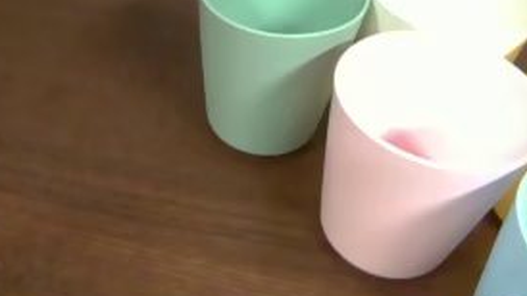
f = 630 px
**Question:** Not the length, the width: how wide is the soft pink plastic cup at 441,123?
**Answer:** around 9.8 cm

